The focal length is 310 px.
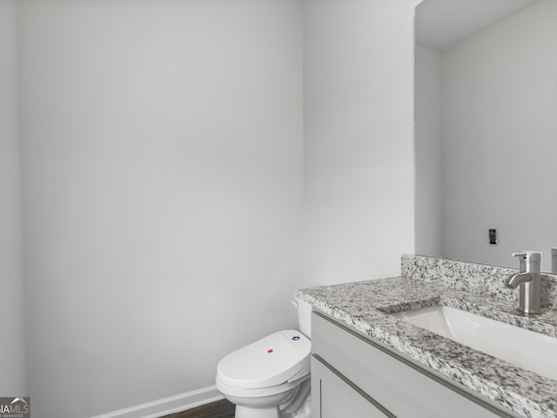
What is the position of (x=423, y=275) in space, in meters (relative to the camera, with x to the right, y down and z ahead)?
(0.58, 0.27, 1.22)

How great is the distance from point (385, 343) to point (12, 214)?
1.68 meters

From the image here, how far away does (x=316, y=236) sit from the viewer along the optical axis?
2.08 metres

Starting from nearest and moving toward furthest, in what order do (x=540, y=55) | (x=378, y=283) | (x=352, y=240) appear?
(x=540, y=55) → (x=378, y=283) → (x=352, y=240)

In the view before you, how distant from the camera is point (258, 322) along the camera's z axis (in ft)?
6.88

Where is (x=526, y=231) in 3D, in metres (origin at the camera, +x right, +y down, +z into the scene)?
(0.76, 0.07, 0.93)

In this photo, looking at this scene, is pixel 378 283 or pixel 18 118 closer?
pixel 378 283

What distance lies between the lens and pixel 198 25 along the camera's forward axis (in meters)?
1.92

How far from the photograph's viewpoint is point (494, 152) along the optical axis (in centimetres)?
102

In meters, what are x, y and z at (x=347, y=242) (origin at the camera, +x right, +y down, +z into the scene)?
(0.40, 0.19, 1.76)

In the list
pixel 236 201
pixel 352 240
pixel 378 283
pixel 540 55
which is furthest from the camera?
pixel 236 201

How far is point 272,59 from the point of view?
7.04 feet

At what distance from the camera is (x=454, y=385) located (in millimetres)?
592

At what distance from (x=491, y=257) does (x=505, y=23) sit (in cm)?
76

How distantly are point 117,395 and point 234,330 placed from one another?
2.38ft

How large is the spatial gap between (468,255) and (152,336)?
1699 millimetres

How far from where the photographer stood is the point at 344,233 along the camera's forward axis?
178 centimetres

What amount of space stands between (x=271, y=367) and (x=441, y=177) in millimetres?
1173

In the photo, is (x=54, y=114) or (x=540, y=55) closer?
(x=540, y=55)

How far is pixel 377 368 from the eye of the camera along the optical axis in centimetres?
76

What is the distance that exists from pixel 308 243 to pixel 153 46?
1.58 m

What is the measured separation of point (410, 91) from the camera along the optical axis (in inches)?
51.8
